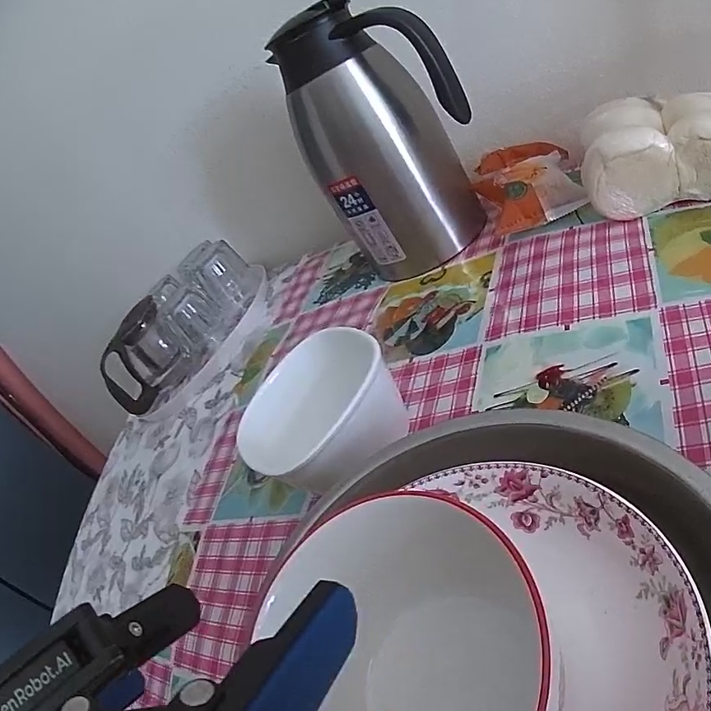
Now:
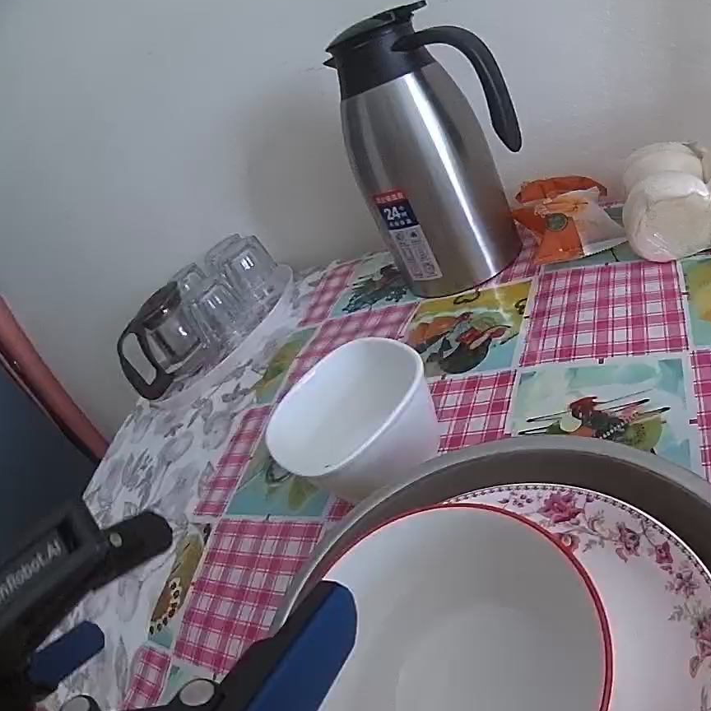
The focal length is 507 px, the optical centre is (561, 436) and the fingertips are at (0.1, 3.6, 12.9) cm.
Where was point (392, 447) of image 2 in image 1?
[354, 437]
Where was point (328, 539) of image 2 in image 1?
[293, 537]
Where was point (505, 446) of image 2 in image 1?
[460, 425]
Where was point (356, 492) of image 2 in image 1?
[324, 486]
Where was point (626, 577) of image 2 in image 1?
[590, 554]
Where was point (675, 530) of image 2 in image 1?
[634, 502]
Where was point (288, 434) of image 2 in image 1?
[260, 435]
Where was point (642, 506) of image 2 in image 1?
[599, 478]
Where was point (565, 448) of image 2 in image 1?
[521, 422]
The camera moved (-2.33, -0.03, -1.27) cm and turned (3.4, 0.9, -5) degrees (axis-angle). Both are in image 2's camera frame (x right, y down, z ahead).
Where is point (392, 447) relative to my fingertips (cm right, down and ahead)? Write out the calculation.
Same point in image 1: (354, 437)
Lens distortion: too large to triangulate
Depth by eye ≈ 28.1 cm
Right of the camera ≈ -9.8 cm
Down from the camera ≈ 0.6 cm
From the fingertips = (right, down, depth) - fingertips = (-9.8, 0.6, 28.1) - (0.1, 3.6, 12.9) = (-9.9, -3.0, 15.2) cm
Is that point where the fingertips would close? no
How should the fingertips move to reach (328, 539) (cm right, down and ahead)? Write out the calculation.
Same point in image 1: (293, 537)
Lens distortion: too large to triangulate
Depth by eye ≈ 22.5 cm
Right of the camera ≈ -11.3 cm
Down from the camera ≈ 5.0 cm
From the fingertips = (right, down, depth) - fingertips = (-11.3, 5.0, 22.5) - (0.1, 3.6, 12.9) = (-11.4, 1.4, 9.6) cm
Is that point where the fingertips would close? no
